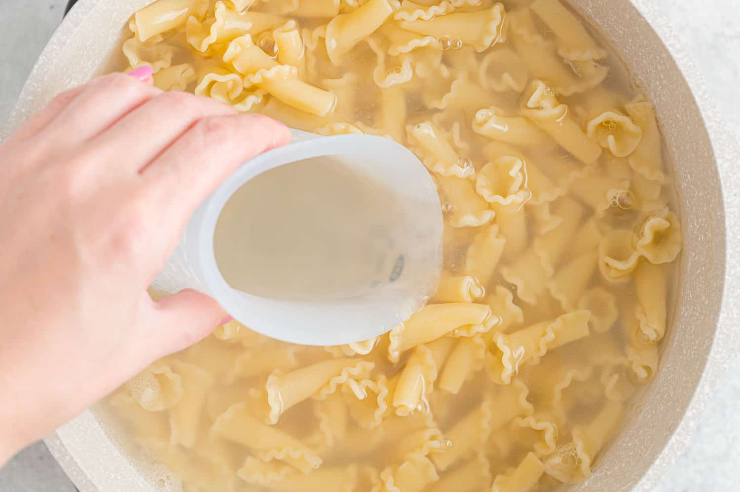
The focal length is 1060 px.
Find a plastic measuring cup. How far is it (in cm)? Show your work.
Location: (359, 268)
Edge pixels: (157, 277), (441, 217)
Size in the image = √((441 - 157)² + (277 - 217)²) = 290 px
Real size ≈ 10.8 cm
Depth = focal length · real size / size in the image = 1060 · 10.8 / 290 = 39.5 cm
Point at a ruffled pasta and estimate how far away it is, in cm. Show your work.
Location: (535, 343)
Edge pixels: (492, 366), (590, 314)
Size in the image = √((590 - 492)² + (366 - 314)²) = 111 px
Real size ≈ 4.4 cm
Depth = focal length · real size / size in the image = 1060 · 4.4 / 111 = 42.0 cm
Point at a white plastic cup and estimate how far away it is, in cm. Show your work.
Location: (390, 254)
Edge pixels: (155, 287), (441, 220)
Size in the image = √((441 - 155)² + (287 - 220)²) = 294 px
Real size ≈ 10.7 cm
Depth = focal length · real size / size in the image = 1060 · 10.7 / 294 = 38.6 cm
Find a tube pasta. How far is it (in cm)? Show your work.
Location: (277, 78)
Edge pixels: (229, 47), (330, 111)
Size in the image = √((330 - 229)² + (111 - 47)²) = 120 px
Real size ≈ 4.7 cm
Depth = focal length · real size / size in the image = 1060 · 4.7 / 120 = 41.5 cm
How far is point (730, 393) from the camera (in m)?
0.468
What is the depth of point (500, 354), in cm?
41.9
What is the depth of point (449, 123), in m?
0.430
